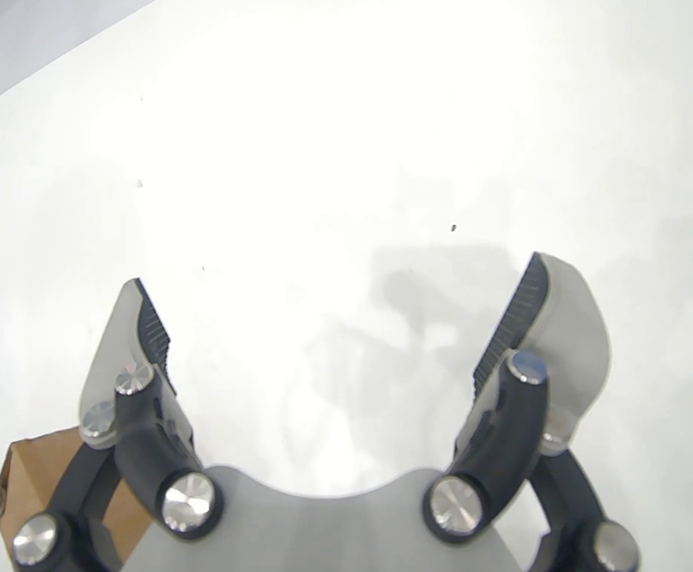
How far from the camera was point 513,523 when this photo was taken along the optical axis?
17.5cm

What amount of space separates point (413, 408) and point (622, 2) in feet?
0.74

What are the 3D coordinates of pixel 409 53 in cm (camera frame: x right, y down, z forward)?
(3.9, -13.7, 20.9)

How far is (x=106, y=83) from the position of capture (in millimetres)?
320

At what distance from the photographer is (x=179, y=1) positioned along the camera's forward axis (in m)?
0.29

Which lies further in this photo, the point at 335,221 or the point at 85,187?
the point at 85,187

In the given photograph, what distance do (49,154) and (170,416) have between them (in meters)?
0.42

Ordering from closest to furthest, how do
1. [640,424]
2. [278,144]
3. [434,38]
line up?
[640,424] < [434,38] < [278,144]

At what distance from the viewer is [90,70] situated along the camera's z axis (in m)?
0.33

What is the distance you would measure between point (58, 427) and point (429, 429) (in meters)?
0.32

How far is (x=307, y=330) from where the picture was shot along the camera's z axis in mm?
220

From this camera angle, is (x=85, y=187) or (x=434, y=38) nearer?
(x=434, y=38)

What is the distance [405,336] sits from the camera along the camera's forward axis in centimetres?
20.0

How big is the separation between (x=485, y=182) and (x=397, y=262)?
0.06m

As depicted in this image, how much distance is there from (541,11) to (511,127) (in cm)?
6.5

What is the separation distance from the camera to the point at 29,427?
31.7 centimetres

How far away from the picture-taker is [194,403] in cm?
24.6

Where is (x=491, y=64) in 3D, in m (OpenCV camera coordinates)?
(0.079, -0.119, 0.193)

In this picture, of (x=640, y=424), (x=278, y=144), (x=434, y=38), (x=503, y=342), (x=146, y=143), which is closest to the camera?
(x=503, y=342)

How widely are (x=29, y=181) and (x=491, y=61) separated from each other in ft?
1.50

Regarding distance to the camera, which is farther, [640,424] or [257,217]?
[257,217]

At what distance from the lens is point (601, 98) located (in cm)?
17.4

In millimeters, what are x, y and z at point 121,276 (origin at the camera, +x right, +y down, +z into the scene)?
(-182, -8, 286)
